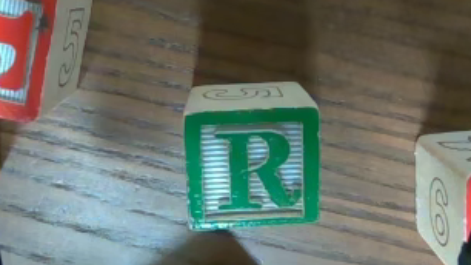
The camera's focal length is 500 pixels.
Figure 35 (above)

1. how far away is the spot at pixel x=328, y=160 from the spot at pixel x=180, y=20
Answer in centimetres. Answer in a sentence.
The Euclidean distance from the spot at pixel x=180, y=20 to the spot at pixel x=328, y=160 measures 5.8 centimetres.
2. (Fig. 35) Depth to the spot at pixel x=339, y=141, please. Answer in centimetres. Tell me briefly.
The depth of the spot at pixel x=339, y=141 is 14.5 centimetres.
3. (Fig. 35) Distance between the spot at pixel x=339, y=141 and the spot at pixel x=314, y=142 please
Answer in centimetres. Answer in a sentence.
The spot at pixel x=339, y=141 and the spot at pixel x=314, y=142 sit about 3.4 centimetres from each other.
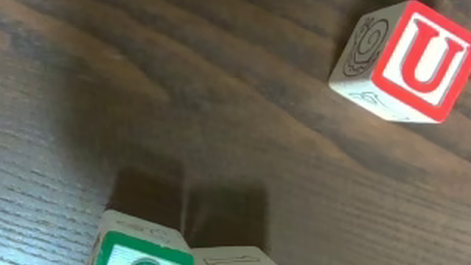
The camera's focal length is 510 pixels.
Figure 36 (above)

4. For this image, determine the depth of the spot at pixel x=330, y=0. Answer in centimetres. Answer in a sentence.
The camera sees the spot at pixel x=330, y=0 at a depth of 19.8 centimetres.
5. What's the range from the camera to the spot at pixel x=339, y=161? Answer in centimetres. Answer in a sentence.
The distance between the lens and the spot at pixel x=339, y=161 is 20.2 centimetres.
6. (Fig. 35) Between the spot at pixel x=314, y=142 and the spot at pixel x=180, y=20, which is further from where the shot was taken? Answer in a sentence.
Out of the spot at pixel x=180, y=20 and the spot at pixel x=314, y=142, the one further from the camera is the spot at pixel x=180, y=20.
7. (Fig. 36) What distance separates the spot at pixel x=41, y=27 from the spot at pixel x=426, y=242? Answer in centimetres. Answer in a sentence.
The Euclidean distance from the spot at pixel x=41, y=27 to the spot at pixel x=426, y=242 measures 16.9 centimetres.
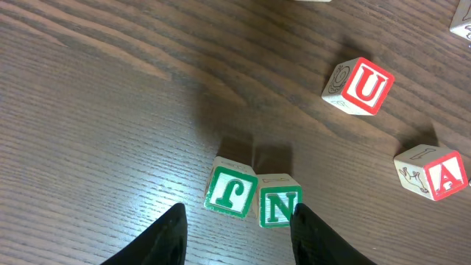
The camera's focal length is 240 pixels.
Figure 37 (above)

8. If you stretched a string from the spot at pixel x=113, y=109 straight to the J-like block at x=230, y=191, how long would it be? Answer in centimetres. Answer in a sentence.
The distance separating the spot at pixel x=113, y=109 and the J-like block at x=230, y=191 is roughly 10.4 centimetres.
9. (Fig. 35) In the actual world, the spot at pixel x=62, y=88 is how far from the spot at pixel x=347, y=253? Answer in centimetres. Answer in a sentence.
Measured point to point, the spot at pixel x=62, y=88 and the spot at pixel x=347, y=253 are 9.4 centimetres apart.
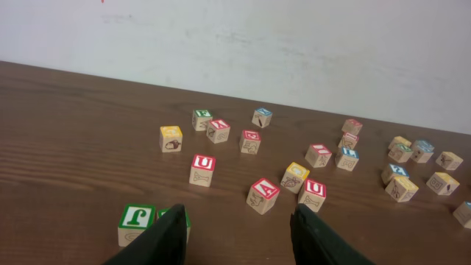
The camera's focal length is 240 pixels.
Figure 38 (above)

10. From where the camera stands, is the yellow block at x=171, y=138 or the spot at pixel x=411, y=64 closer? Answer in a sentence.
Between the yellow block at x=171, y=138 and the spot at pixel x=411, y=64, the one more in the foreground is the yellow block at x=171, y=138.
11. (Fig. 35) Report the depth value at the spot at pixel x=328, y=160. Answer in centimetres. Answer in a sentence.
The spot at pixel x=328, y=160 has a depth from the camera of 14.6 centimetres.
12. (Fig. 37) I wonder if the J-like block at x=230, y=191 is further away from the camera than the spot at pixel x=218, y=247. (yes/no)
no
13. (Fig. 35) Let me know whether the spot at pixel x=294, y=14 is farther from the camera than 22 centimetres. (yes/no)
no
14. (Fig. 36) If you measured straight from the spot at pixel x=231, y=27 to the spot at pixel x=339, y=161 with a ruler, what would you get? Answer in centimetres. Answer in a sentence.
The 3D distance between the spot at pixel x=231, y=27 and the spot at pixel x=339, y=161 comes to 6.5 centimetres.
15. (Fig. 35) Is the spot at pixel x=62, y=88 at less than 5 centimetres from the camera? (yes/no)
no
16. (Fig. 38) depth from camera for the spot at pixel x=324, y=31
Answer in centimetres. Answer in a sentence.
Judging by eye, the spot at pixel x=324, y=31 is 56.4 centimetres from the camera.
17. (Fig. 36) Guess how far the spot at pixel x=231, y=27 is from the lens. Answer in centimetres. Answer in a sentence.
The depth at the spot at pixel x=231, y=27 is 18.8 centimetres.
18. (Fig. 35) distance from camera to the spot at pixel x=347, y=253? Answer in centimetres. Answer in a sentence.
In camera coordinates, the spot at pixel x=347, y=253 has a depth of 15.4 centimetres.
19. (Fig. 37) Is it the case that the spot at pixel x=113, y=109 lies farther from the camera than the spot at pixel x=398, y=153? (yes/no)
no
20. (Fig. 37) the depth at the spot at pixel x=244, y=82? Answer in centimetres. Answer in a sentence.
The spot at pixel x=244, y=82 lies at roughly 18.2 centimetres from the camera.
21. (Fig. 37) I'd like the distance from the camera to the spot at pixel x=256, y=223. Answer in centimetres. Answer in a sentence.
The spot at pixel x=256, y=223 has a depth from the camera of 19.4 centimetres.
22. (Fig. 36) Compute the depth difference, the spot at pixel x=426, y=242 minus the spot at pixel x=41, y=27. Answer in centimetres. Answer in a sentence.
The range offset of the spot at pixel x=426, y=242 beyond the spot at pixel x=41, y=27 is 4.4 centimetres.
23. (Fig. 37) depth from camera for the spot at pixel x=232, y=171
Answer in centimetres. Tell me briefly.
The spot at pixel x=232, y=171 sits 15.6 centimetres from the camera.
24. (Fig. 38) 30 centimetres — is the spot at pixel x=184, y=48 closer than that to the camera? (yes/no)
no
